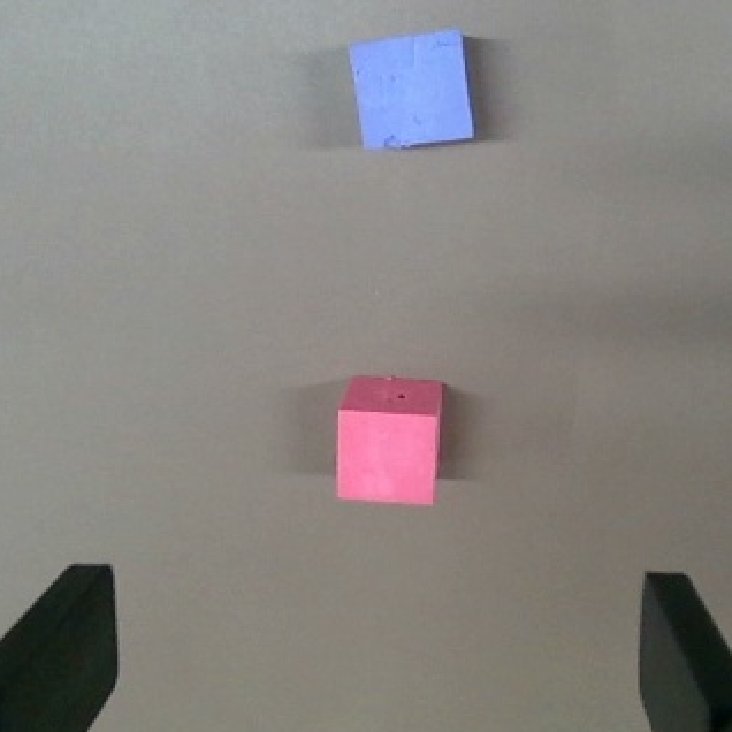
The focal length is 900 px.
To fit around the pinkish-red block, the fingers should spread six centimetres.
The width across the purple-blue cube works out to six centimetres.
By my estimate, the pinkish-red block is fifty-four centimetres from the camera.
A string stretched from the pinkish-red block seen at (390, 415) to the purple-blue cube seen at (410, 79) would measure twenty centimetres.
